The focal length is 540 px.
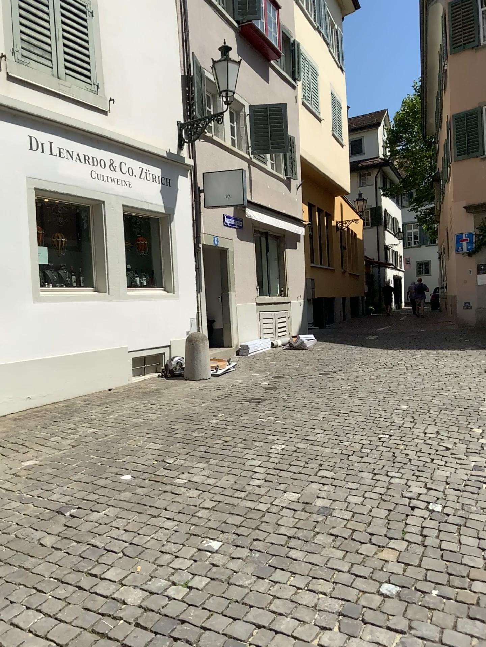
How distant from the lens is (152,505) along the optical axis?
3.45 m

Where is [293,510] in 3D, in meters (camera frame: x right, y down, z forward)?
(0.31, 1.16, 3.32)

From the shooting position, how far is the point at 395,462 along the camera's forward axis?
4.13 meters

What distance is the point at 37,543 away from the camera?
299cm

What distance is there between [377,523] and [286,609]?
980 millimetres

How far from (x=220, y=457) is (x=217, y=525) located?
4.33 ft

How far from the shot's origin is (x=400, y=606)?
236 cm

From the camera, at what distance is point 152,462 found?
14.3 ft

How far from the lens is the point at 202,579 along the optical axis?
8.47 feet

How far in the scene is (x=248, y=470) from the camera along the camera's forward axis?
4.10m

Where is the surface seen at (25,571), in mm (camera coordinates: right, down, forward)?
(-1097, 1254, 2707)

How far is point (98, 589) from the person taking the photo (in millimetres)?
2520

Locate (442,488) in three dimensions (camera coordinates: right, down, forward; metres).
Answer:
(1.34, 1.12, 3.63)

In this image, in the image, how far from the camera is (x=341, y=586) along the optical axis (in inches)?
98.5
